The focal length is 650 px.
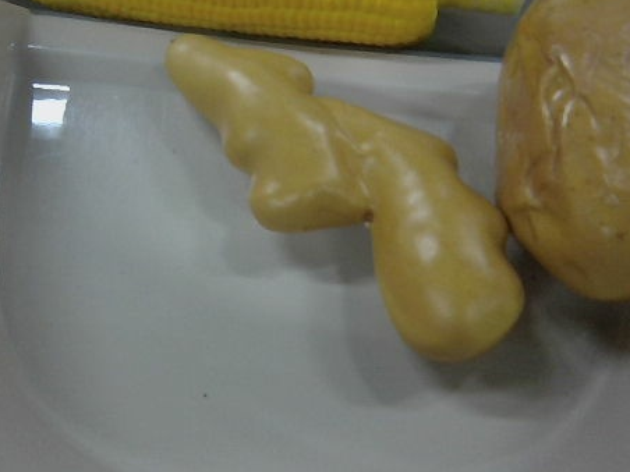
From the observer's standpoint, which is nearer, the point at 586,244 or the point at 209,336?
the point at 586,244

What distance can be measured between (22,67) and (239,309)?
121 mm

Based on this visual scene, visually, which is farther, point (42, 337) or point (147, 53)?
point (147, 53)

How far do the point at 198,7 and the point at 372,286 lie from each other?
11.5 centimetres

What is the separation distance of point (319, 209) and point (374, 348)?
46mm

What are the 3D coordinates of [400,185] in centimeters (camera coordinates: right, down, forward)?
(2.3, -1.4, 17.8)

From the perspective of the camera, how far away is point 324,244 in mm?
211

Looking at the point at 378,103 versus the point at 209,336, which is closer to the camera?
the point at 209,336

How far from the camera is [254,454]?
0.18 m

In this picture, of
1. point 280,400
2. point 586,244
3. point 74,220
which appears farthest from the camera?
point 74,220

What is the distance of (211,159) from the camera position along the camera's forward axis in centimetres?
22.3

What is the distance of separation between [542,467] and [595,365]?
36 mm

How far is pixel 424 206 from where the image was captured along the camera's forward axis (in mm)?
175

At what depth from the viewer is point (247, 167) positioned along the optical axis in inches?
7.50

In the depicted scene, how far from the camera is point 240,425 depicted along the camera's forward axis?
184 millimetres

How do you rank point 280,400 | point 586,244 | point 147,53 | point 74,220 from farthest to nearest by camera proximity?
point 147,53, point 74,220, point 280,400, point 586,244

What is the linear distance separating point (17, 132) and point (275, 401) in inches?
5.12

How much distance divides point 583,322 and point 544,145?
0.07 meters

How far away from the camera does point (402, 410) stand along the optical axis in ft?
0.62

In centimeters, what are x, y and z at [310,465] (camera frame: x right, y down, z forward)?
(-0.1, 6.2, 18.0)

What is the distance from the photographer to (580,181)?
156 millimetres

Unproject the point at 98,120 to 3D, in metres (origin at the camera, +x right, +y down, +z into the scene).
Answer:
(-0.077, -0.041, 0.227)

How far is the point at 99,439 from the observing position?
0.18m
